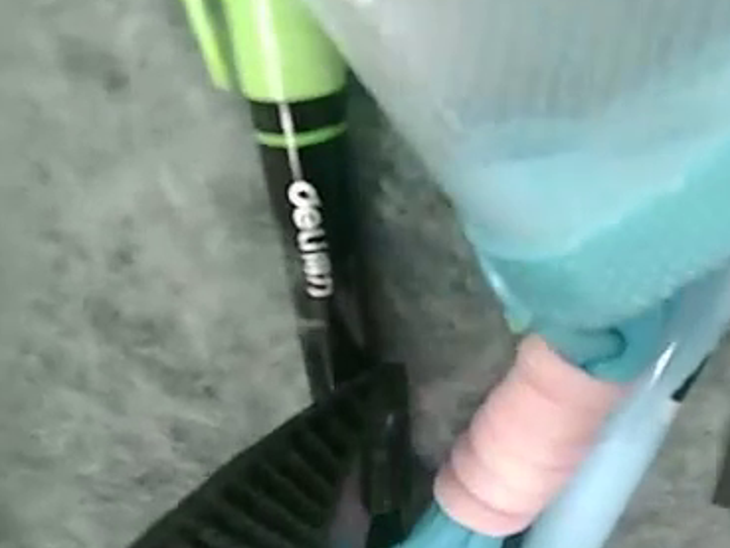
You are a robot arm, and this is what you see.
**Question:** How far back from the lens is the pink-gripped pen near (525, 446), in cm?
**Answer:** 10.9 cm

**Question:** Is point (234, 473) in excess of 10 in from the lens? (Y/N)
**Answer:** N

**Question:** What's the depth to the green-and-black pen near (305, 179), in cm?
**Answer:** 10.3 cm

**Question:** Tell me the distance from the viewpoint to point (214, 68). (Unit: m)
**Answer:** 0.100 m

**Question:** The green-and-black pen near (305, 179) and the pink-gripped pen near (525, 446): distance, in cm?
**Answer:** 4.2 cm

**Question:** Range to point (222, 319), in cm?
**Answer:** 12.5 cm

